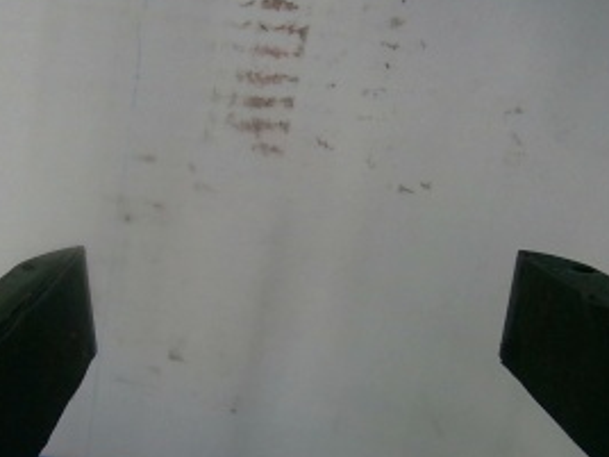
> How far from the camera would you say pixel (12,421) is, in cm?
Close to 6.3 centimetres.
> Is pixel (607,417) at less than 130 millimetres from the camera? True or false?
true
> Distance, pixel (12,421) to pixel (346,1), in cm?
Looks like 22.0 centimetres.
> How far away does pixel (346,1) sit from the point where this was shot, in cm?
It's 23.1 centimetres away.
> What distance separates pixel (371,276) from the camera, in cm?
25.0 centimetres or so.
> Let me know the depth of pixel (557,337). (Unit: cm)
Close to 8.2 centimetres.
